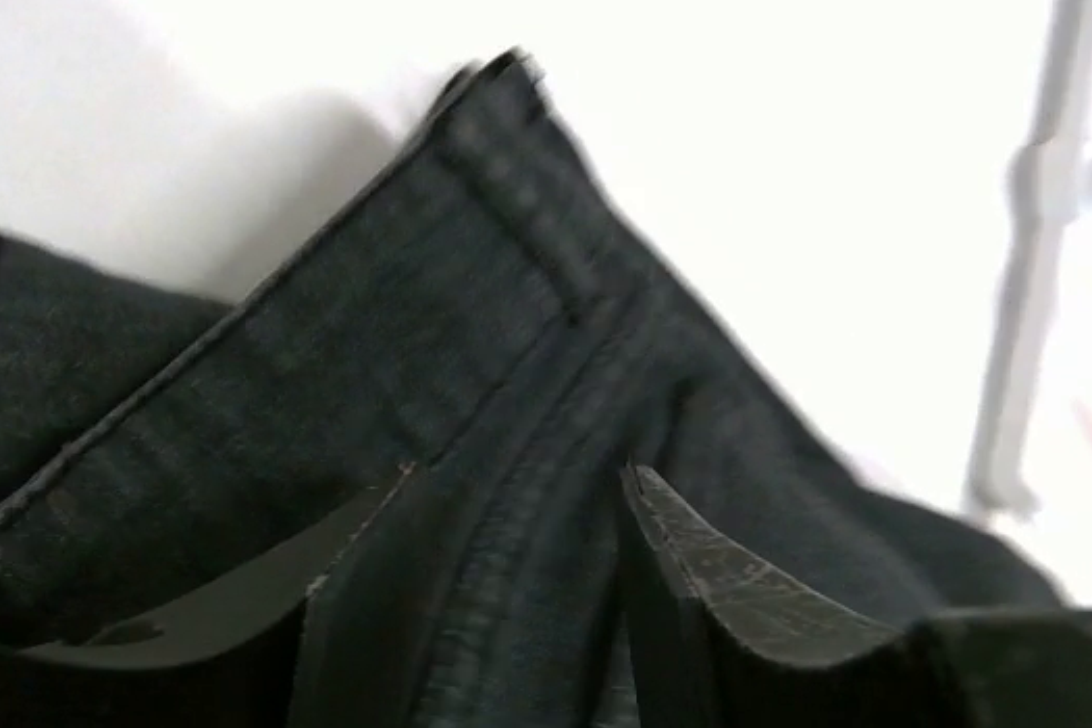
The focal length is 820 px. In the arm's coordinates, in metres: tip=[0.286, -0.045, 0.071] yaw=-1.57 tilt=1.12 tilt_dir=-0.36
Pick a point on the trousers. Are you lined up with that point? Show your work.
Trousers: pixel (504, 356)
Where the gripper would land, going straight down: (373, 480)
Gap right in the image ~ 0.024 m
Gap up in the image ~ 0.030 m
Image right, in the arm's axes = (cos(yaw), sin(yaw)) = (cos(-1.57), sin(-1.57)) = (0.001, -1.000)
Image up, in the arm's axes = (-sin(yaw), cos(yaw)) = (1.000, 0.001)
Move = gap right * image right + gap up * image up = 0.024 * (0.001, -1.000) + 0.030 * (1.000, 0.001) = (0.030, -0.024) m
Target = tip + move = (0.286, -0.045) + (0.030, -0.024) = (0.316, -0.069) m
Length of the move = sqrt(0.030**2 + (-0.024)**2) = 0.038 m
Lined up (within 0.02 m)? 0.038 >= 0.02, so no
